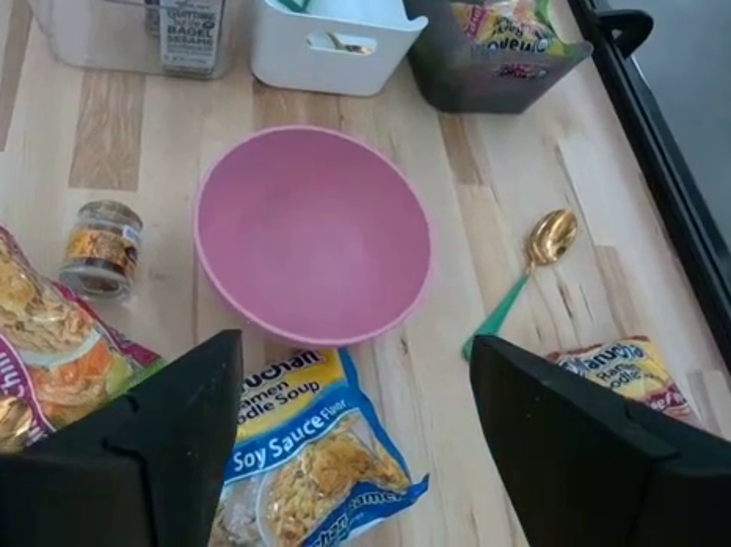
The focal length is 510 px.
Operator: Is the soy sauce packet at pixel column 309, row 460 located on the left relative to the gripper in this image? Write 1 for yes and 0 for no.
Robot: 1
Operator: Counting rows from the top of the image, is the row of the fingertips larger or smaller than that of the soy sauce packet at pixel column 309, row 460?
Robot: smaller
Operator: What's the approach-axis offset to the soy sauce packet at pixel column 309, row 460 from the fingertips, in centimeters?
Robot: 12.3
